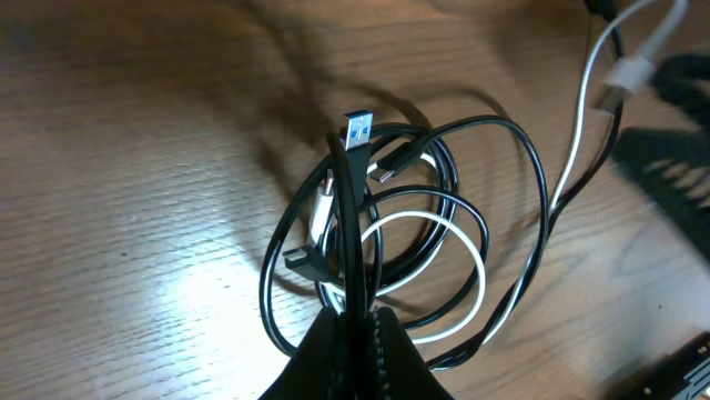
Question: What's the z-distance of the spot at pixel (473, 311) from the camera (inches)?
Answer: 9.3 in.

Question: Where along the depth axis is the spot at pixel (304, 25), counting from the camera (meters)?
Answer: Close to 0.153 m.

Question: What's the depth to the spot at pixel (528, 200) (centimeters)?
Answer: Approximately 24.4 cm.

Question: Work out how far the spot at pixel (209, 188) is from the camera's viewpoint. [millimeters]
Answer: About 154 mm.

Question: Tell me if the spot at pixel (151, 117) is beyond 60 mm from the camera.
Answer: yes

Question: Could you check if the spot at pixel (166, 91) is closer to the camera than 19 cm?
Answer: yes

